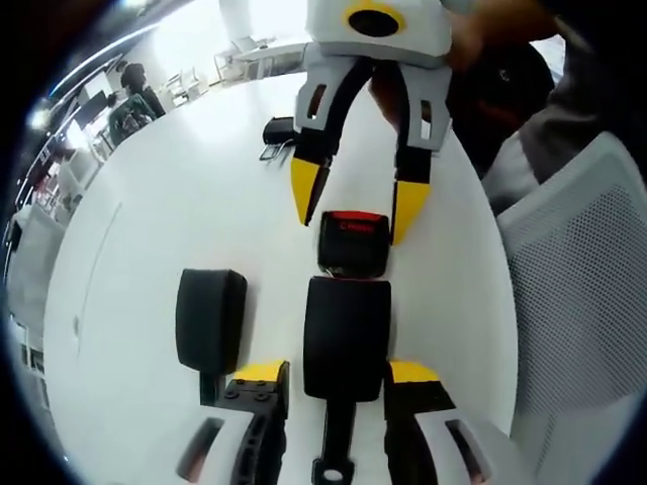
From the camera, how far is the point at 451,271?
approximately 15.3 cm
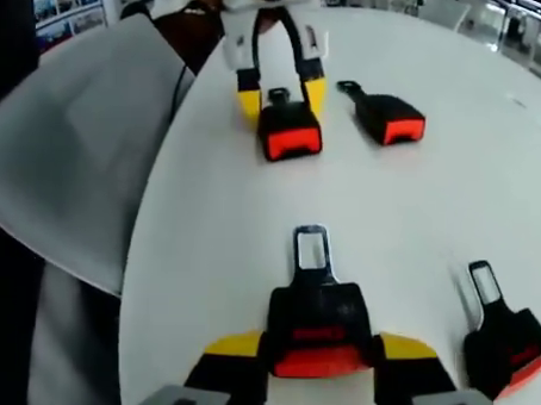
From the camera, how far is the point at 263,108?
approximately 24.1 cm
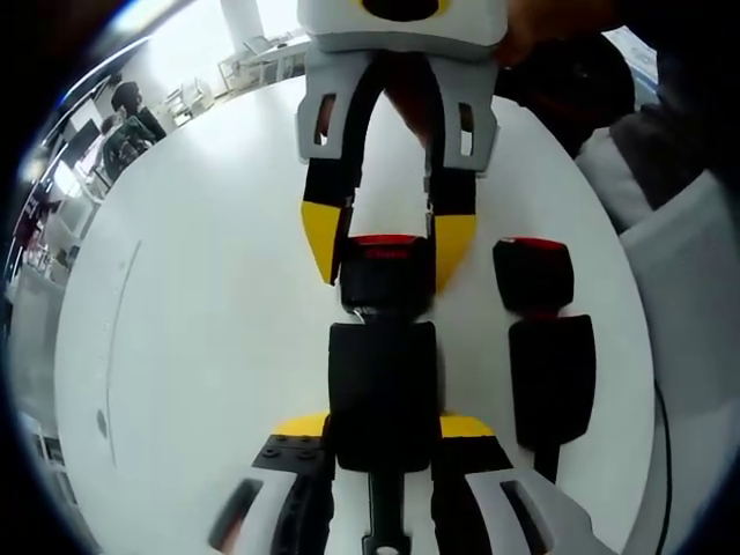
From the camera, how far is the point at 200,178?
approximately 22.4 cm
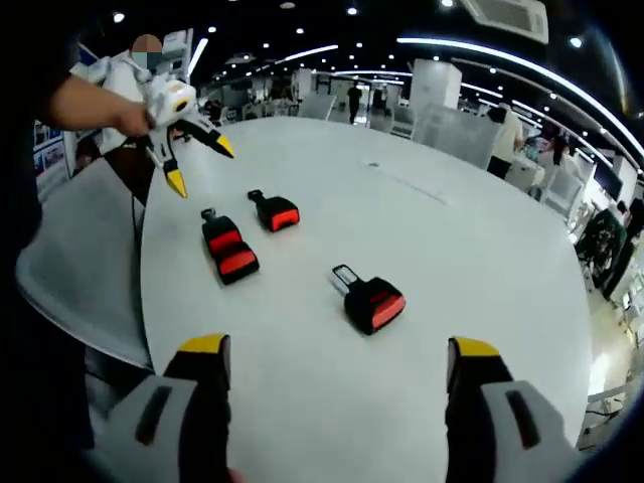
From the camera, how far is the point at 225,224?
approximately 27.3 cm
